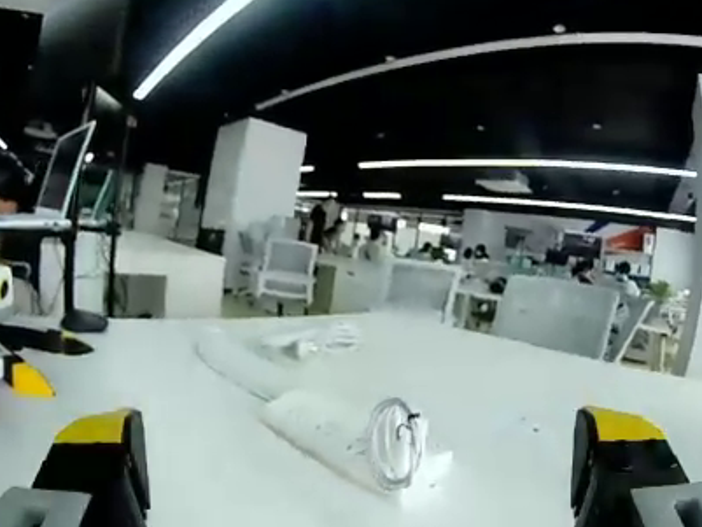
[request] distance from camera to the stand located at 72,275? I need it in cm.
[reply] Roughly 82.0 centimeters.
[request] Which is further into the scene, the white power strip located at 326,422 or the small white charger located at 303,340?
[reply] The small white charger.
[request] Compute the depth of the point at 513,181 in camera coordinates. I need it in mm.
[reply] Roughly 4104 millimeters.
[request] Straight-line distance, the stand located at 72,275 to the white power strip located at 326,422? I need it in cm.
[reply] Roughly 89.1 centimeters.
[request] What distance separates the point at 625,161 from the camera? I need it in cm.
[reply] Roughly 312.9 centimeters.
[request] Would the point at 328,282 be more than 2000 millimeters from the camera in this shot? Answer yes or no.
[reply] Yes.
